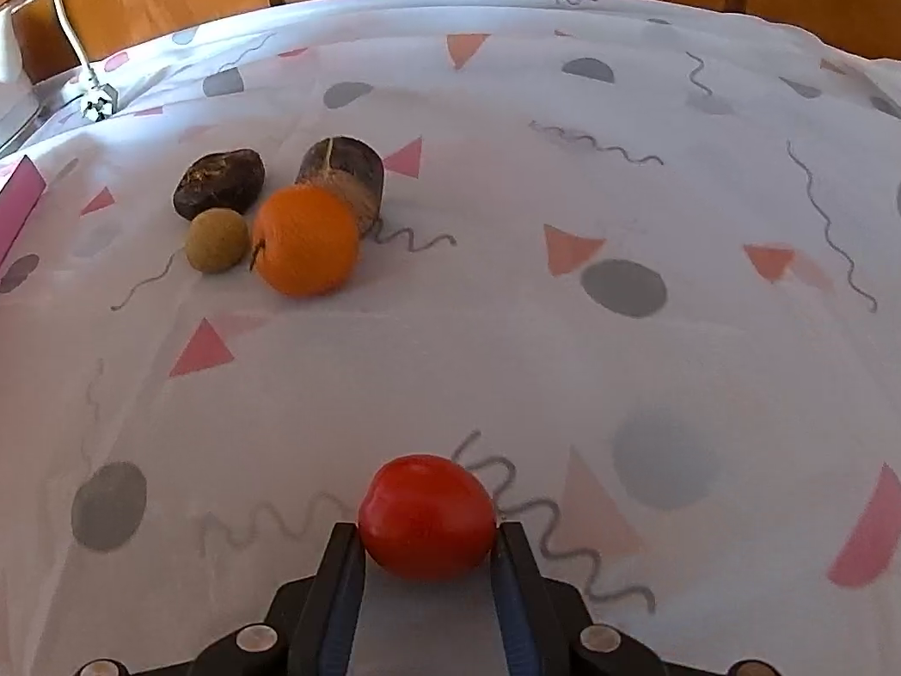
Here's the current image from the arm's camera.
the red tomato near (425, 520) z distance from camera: 0.110 m
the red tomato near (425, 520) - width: 0.030 m
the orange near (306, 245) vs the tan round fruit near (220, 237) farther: The tan round fruit
